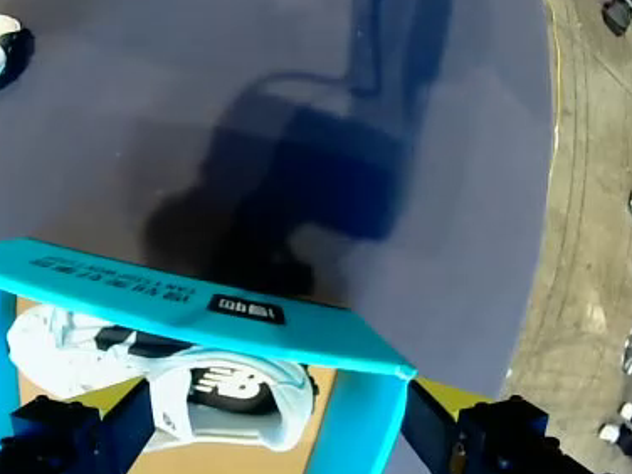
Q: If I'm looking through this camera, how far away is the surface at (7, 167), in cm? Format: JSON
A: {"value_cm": 27.5}
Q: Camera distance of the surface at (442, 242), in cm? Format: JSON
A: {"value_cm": 36.3}
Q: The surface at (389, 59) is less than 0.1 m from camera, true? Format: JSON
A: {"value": false}
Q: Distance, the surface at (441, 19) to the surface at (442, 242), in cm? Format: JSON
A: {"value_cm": 26.8}
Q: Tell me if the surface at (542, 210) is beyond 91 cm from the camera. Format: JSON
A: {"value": false}
